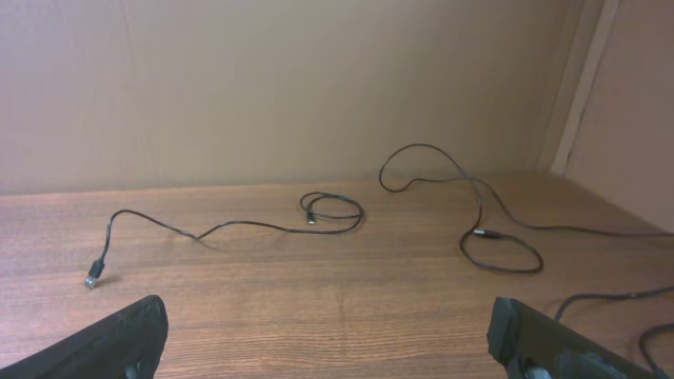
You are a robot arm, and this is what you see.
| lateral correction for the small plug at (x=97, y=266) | left |
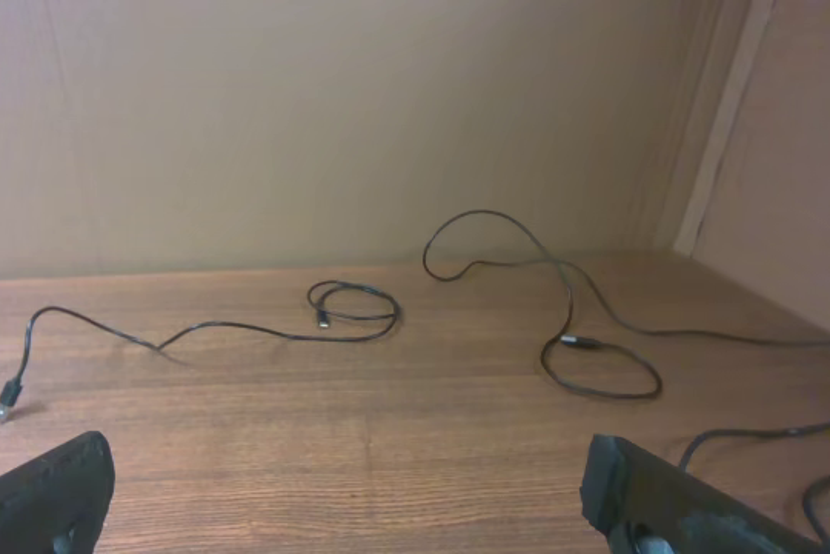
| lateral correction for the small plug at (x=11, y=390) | left |
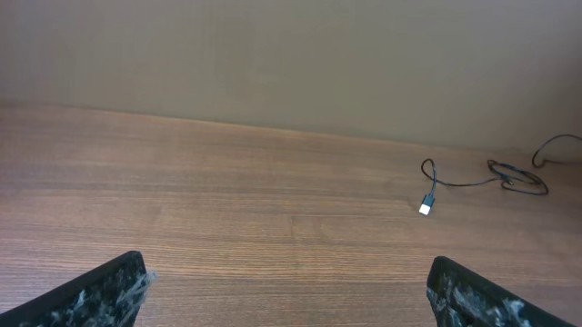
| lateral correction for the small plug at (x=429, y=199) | right |
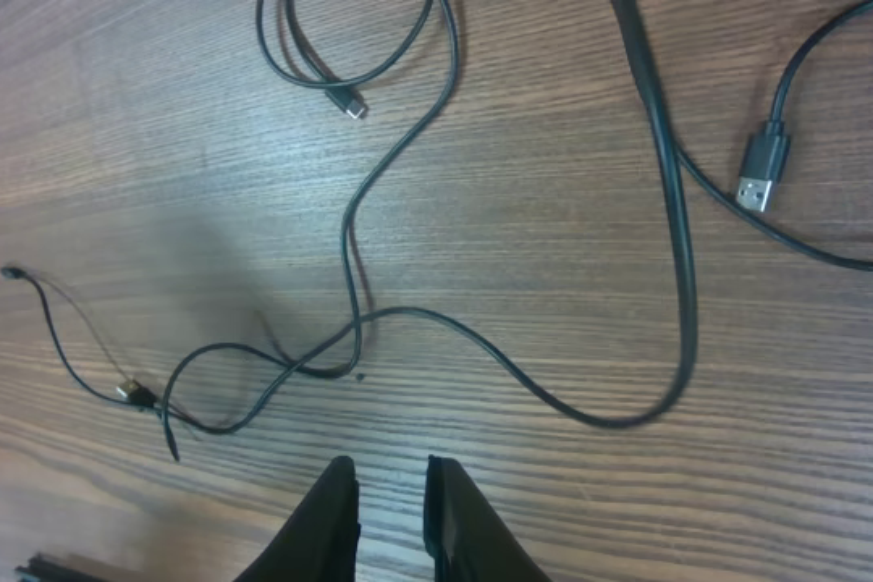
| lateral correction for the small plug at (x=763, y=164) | right |
